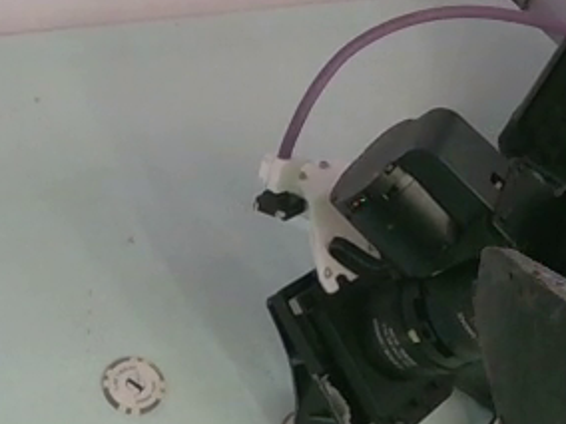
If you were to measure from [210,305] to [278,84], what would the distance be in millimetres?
265

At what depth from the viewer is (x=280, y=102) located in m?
0.784

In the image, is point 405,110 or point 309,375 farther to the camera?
point 405,110

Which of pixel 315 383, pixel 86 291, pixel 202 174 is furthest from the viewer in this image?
pixel 202 174

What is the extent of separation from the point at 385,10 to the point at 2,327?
0.561 meters

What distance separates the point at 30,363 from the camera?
0.548 meters

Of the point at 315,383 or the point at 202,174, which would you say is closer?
the point at 315,383

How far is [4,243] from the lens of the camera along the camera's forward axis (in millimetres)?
600

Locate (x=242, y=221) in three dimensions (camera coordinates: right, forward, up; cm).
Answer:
(-3.3, 67.8, -0.7)

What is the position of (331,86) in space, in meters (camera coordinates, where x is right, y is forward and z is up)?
(0.045, 0.818, 0.120)

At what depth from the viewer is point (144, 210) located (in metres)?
0.657

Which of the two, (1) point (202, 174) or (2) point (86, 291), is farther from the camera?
(1) point (202, 174)

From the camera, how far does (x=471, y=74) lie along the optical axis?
895 millimetres

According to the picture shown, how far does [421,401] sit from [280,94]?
38.3cm

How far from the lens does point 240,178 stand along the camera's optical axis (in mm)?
708

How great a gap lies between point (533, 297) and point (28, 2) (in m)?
0.691

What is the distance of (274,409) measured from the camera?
22.79 inches

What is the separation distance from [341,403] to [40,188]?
0.984 feet

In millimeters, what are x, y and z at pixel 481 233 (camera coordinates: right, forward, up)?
(85, 376, -9)

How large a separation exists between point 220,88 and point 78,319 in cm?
27.9

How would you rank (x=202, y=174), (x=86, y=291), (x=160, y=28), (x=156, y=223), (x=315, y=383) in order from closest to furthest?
1. (x=315, y=383)
2. (x=86, y=291)
3. (x=156, y=223)
4. (x=202, y=174)
5. (x=160, y=28)

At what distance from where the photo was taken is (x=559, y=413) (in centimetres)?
11.4

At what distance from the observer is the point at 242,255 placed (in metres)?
0.656
